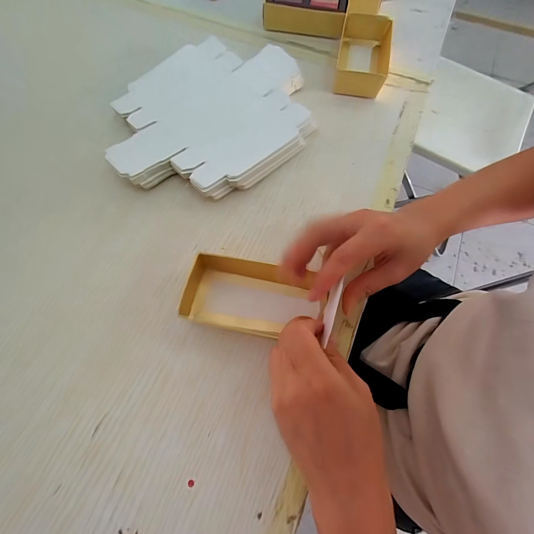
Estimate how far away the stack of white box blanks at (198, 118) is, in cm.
31.9
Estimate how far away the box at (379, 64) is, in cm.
36.1
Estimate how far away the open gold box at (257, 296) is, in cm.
24.1
